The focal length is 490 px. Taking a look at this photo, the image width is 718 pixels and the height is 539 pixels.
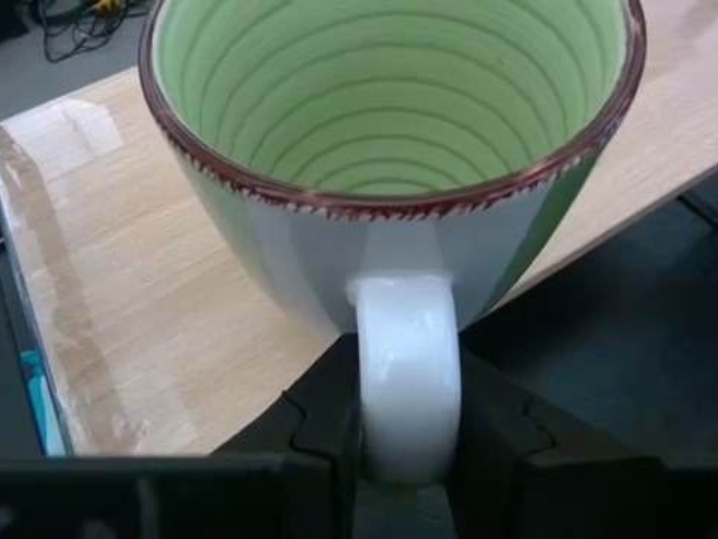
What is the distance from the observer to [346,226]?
0.074 meters

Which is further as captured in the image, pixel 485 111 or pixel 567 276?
pixel 567 276

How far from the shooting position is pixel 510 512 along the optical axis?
63 mm

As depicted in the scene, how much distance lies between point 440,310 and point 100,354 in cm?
13.1

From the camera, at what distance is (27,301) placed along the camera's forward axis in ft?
0.572

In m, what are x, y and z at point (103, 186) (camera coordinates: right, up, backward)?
(-0.108, 0.035, -0.202)

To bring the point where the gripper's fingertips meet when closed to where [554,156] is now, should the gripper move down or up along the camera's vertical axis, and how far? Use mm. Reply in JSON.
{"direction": "up", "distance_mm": 37}

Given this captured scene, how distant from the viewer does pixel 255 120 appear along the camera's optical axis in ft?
0.426

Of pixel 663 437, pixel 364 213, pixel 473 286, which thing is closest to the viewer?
pixel 364 213

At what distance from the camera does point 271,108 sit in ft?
0.436

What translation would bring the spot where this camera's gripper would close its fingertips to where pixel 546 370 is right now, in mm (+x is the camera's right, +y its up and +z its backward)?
(112, -44, -201)

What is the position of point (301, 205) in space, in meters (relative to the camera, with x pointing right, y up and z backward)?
(-0.009, 0.009, -0.071)

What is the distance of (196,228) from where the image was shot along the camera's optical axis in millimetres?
190

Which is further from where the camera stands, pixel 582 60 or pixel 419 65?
pixel 419 65

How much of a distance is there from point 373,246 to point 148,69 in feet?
0.179

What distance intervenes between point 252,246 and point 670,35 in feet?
0.826

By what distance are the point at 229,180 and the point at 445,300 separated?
1.63 inches

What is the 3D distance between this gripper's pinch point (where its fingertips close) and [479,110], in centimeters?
7.3

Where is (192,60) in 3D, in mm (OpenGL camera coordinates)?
(-37, 46, -105)

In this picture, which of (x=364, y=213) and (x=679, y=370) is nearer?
(x=364, y=213)

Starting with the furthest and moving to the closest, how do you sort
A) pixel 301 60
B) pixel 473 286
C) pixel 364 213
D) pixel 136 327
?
pixel 136 327, pixel 301 60, pixel 473 286, pixel 364 213

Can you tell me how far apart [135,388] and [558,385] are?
25.1cm

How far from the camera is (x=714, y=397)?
0.300 meters

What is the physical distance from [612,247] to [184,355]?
12.40 inches

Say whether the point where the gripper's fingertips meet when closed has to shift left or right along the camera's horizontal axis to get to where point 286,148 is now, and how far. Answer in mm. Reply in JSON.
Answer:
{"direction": "left", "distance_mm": 29}

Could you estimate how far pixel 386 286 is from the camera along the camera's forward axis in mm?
87

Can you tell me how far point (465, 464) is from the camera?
7.8cm
